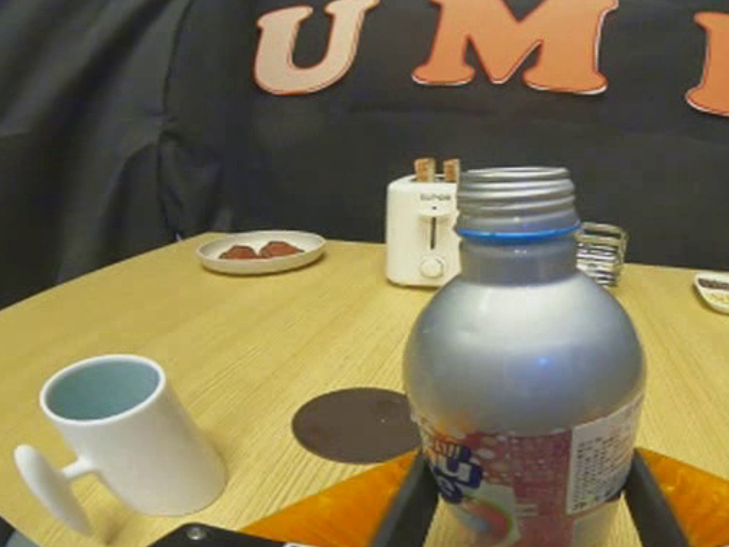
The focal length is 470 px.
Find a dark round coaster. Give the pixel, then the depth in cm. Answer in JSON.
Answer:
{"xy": [356, 424], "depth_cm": 31.8}

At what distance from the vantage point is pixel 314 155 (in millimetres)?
1001

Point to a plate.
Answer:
(261,252)

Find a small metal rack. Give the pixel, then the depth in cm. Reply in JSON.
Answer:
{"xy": [602, 253], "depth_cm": 56.3}

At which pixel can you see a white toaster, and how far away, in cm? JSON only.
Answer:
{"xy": [423, 229], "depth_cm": 63.7}

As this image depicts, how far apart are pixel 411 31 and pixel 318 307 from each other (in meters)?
0.689

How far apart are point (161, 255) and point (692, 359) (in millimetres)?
884

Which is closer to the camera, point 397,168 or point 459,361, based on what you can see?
point 459,361

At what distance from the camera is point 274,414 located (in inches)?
13.08

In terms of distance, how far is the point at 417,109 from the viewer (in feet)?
2.884

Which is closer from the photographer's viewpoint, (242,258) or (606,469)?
(606,469)

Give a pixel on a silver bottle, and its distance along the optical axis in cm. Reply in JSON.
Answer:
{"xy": [524, 362], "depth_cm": 9.6}

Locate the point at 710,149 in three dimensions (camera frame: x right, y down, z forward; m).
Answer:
(0.607, -0.274, 0.645)

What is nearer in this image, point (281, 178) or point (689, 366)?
point (689, 366)

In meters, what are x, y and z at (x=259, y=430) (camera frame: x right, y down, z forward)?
(-0.082, 0.124, 0.311)

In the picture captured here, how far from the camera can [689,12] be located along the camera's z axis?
590 mm

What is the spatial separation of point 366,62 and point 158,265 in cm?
61.5

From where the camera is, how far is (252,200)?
1.105 meters

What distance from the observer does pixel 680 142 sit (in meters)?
0.671

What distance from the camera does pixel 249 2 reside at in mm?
1000

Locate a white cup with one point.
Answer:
(135,434)

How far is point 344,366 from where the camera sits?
41.3 centimetres

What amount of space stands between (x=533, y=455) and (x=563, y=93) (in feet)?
2.770
